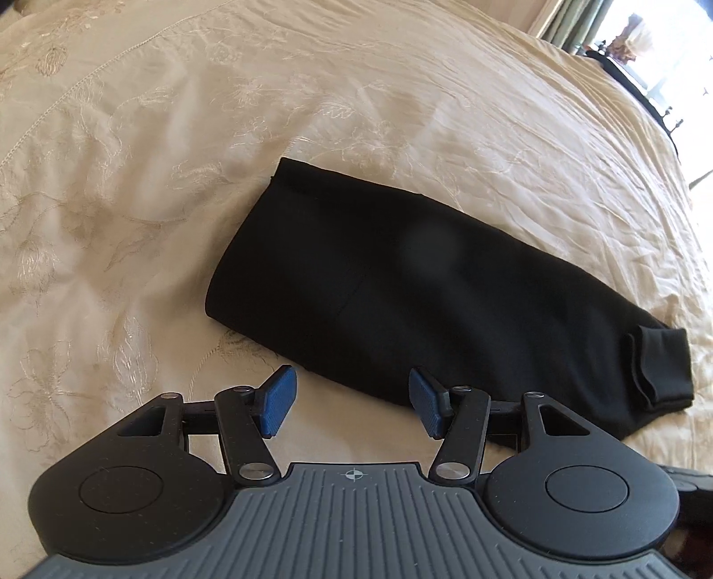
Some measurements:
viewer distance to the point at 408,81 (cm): 36.4
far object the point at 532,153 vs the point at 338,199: point at 532,153
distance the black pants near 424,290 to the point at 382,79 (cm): 29.8
